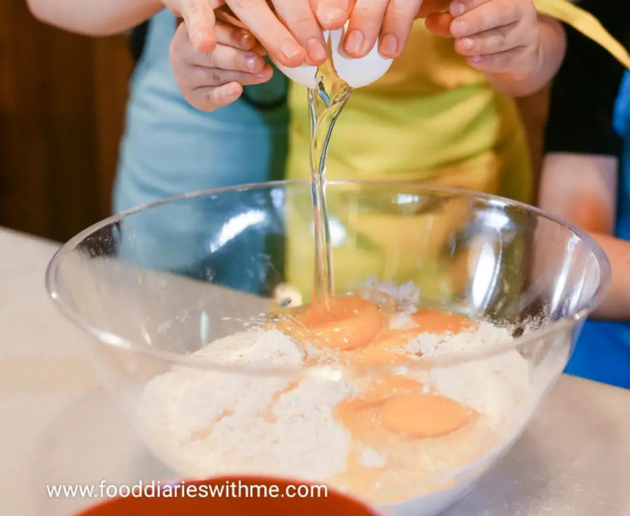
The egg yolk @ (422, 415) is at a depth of 0.513 metres.
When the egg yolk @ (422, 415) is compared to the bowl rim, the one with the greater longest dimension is the bowl rim.
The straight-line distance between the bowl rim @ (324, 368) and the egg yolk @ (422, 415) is 0.078 metres.
